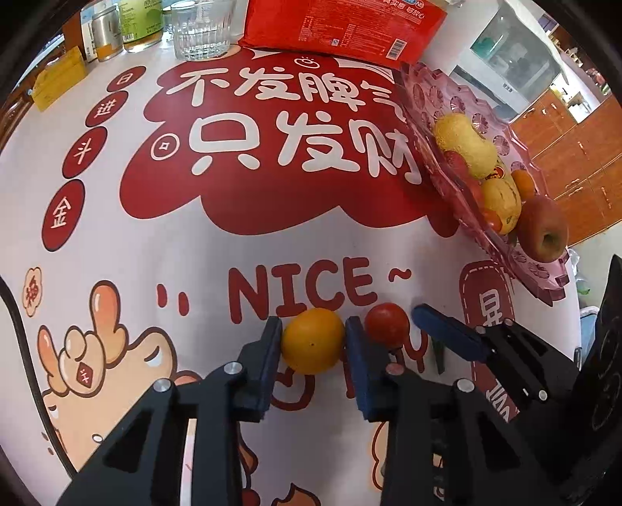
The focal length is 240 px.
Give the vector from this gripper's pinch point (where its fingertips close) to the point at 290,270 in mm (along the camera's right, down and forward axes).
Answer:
(-11, -31, 10)

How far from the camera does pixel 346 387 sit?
0.128m

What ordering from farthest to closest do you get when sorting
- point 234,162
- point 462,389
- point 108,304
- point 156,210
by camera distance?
point 234,162 > point 156,210 > point 108,304 > point 462,389

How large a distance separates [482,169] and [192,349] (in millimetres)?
266

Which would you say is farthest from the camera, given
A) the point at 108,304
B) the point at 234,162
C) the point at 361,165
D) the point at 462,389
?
the point at 361,165

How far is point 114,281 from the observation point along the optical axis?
111 millimetres

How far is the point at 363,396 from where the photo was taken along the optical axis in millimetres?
74

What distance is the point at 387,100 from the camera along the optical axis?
0.760 feet

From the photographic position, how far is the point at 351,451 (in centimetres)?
11.5

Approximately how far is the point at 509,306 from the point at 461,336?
141mm

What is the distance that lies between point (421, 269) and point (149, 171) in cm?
21.4

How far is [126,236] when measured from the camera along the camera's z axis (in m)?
0.120

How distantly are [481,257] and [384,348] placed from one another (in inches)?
6.81

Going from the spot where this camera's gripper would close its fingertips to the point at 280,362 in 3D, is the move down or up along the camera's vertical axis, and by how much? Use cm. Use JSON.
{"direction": "down", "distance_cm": 2.0}

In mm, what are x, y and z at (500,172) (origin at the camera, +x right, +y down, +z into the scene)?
(212, -101, 187)

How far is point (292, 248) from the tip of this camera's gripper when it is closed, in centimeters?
4.7

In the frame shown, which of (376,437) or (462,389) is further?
(376,437)

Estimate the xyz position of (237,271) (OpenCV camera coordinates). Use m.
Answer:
(-0.041, 0.004, 0.133)

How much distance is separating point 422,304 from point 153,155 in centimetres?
22.3

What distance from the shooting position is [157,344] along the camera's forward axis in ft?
0.358

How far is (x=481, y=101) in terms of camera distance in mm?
198

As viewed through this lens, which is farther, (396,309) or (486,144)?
(486,144)

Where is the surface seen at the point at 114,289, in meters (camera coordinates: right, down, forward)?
(-0.120, 0.016, 0.110)

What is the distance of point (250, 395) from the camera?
70 millimetres

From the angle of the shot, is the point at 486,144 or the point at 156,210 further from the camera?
the point at 486,144

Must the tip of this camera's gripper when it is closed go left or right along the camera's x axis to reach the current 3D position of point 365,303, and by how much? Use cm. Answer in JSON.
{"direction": "right", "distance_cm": 3.5}

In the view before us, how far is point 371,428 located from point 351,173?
183 mm
